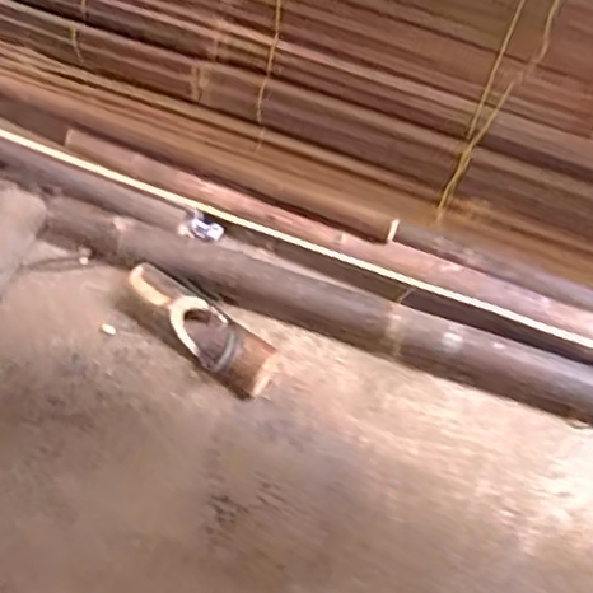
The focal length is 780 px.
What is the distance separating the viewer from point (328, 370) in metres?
1.282

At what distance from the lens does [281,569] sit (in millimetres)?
1118

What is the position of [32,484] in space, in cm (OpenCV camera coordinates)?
(-39.9, 28.3, 115.8)

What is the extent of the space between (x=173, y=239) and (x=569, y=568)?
0.793 meters

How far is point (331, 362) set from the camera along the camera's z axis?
4.237ft

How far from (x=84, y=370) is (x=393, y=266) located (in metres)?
0.530

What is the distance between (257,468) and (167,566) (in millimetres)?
194

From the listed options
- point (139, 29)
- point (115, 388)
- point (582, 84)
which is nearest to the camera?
point (582, 84)

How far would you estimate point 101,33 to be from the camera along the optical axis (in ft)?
2.379

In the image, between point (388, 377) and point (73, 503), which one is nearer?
point (73, 503)

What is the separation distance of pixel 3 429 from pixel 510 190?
0.860 meters

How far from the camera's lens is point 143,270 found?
1.290 metres

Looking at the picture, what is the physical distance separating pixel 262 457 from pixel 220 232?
1.359 feet

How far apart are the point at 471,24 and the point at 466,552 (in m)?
0.777

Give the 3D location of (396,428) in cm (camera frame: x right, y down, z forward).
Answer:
(15.6, 20.8, 123.5)

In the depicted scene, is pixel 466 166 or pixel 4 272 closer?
pixel 466 166

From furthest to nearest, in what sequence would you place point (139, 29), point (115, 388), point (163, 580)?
point (115, 388)
point (163, 580)
point (139, 29)

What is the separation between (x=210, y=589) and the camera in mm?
1101

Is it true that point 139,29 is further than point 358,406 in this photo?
No

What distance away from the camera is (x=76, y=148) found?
1397 mm

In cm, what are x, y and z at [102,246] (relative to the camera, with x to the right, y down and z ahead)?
(-33.7, -8.6, 134.8)

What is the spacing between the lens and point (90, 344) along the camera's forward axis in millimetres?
1280

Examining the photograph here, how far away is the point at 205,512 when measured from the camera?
1156mm
